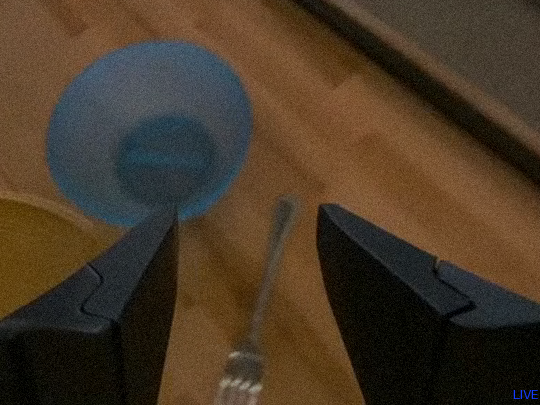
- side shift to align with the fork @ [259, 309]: right 2 centimeters
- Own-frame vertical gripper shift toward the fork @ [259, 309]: down
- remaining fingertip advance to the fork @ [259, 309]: 19 centimeters
